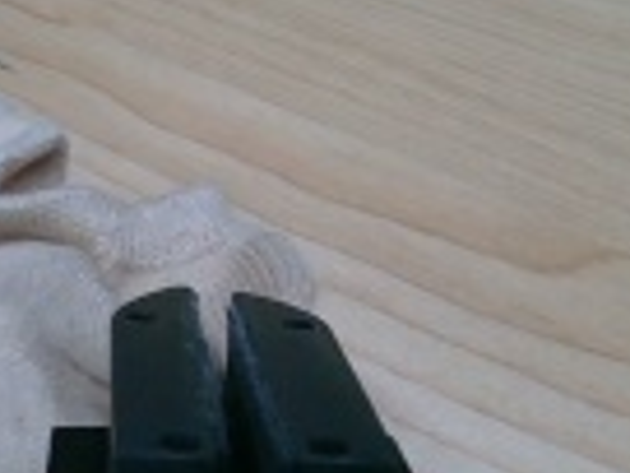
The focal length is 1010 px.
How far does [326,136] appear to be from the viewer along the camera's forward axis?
0.716ft

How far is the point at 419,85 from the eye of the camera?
23.1cm

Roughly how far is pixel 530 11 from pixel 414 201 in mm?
72

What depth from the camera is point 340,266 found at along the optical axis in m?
0.192

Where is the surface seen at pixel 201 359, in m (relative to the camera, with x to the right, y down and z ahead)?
(-0.011, 0.012, 0.094)

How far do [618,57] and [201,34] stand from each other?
0.092 meters

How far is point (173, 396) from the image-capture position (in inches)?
3.36

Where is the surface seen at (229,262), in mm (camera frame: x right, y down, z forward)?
(-13, 4, 153)

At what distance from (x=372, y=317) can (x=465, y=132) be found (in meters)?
0.055

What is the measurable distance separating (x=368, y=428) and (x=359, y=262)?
0.364 feet

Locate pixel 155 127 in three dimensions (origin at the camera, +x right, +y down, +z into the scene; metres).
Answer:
(-0.035, -0.023, 0.217)

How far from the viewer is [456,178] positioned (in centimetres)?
21.1

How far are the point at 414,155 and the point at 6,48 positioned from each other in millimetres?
98

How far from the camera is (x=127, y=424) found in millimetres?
80

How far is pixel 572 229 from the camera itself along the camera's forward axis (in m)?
0.203

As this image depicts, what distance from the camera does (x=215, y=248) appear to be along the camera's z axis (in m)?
0.154

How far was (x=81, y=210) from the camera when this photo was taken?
0.523 feet
